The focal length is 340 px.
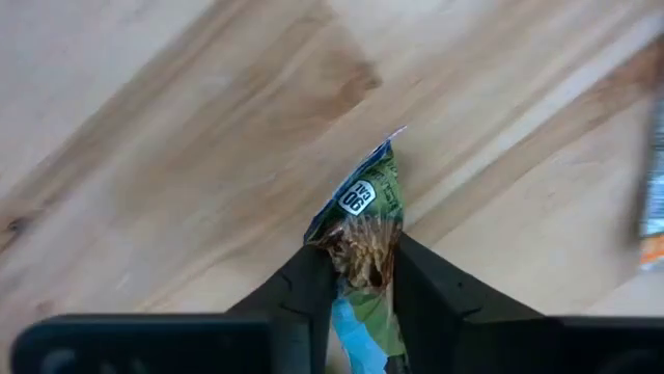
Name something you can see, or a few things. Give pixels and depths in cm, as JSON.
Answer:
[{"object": "green-wrapped bar", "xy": [370, 197], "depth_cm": 9.1}]

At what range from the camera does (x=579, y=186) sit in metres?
0.125

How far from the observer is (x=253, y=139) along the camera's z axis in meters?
0.100

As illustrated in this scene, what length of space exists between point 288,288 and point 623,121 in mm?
129

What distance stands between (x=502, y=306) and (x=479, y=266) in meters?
0.076

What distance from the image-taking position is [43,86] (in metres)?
0.086

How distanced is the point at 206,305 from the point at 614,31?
0.531 feet

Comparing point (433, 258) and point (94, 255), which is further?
point (94, 255)

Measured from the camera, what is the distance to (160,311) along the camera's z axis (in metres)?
0.117

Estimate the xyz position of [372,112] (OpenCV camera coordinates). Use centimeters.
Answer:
(1.2, -2.4, 10.2)

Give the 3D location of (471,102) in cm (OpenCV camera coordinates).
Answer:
(4.3, -2.8, 10.6)

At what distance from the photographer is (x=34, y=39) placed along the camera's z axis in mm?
82

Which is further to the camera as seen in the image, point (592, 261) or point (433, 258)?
point (592, 261)

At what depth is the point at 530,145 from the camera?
11.5 centimetres

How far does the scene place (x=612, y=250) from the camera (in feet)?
0.460

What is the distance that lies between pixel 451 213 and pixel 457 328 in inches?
2.56

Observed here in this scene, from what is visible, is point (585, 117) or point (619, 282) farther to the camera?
point (619, 282)

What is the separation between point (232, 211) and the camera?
10.7 cm
